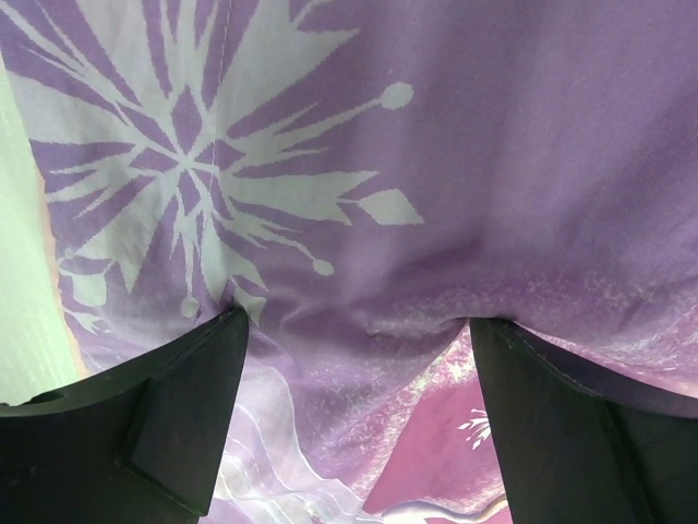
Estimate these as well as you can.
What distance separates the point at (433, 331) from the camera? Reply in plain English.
The point at (433, 331) lies at roughly 5.4 inches from the camera.
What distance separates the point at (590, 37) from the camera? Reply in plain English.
The point at (590, 37) lies at roughly 3.5 inches from the camera.
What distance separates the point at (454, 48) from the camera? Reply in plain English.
The point at (454, 48) lies at roughly 3.5 inches from the camera.
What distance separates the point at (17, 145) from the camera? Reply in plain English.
The point at (17, 145) lies at roughly 4.2 inches from the camera.
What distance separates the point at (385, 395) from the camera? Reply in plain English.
The point at (385, 395) lies at roughly 6.3 inches from the camera.
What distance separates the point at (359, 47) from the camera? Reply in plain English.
The point at (359, 47) lies at roughly 3.6 inches from the camera.
